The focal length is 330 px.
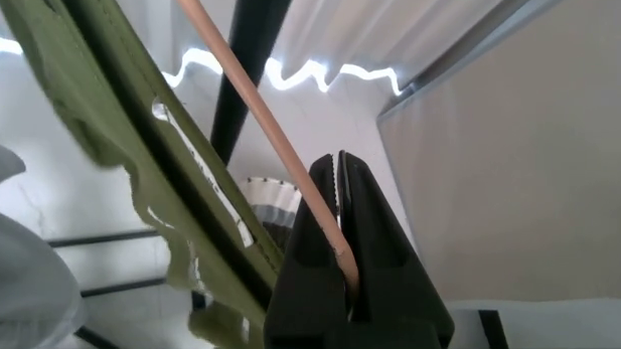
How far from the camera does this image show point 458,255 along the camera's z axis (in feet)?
3.858

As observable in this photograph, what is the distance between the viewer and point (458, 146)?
3.724ft

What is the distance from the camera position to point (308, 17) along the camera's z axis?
41.39 inches

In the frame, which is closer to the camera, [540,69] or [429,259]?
[540,69]

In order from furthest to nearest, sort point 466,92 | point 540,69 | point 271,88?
point 271,88 → point 466,92 → point 540,69

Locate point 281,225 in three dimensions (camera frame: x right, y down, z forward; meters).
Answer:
(-0.087, 0.155, 0.990)

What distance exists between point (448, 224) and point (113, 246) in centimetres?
111.7

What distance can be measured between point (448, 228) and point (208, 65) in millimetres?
1093

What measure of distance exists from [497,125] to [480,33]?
37.2 centimetres

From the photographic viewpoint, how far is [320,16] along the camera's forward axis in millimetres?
1050

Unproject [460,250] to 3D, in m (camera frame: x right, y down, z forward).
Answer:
(0.539, 0.274, 1.165)

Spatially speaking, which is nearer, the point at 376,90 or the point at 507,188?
the point at 507,188

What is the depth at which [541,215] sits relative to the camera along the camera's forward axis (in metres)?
0.915

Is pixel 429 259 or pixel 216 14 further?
pixel 429 259

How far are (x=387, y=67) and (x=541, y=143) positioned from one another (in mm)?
791

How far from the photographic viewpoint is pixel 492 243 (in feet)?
3.461

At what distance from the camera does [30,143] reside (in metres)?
0.938

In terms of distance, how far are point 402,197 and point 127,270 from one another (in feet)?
3.440

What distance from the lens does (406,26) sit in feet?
4.048

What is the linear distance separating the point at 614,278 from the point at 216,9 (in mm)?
1275

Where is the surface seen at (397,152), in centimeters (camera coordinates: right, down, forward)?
(37.4, -9.6, 140.5)

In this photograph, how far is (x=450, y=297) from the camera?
122.1 centimetres

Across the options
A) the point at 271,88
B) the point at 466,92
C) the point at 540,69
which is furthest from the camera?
the point at 271,88
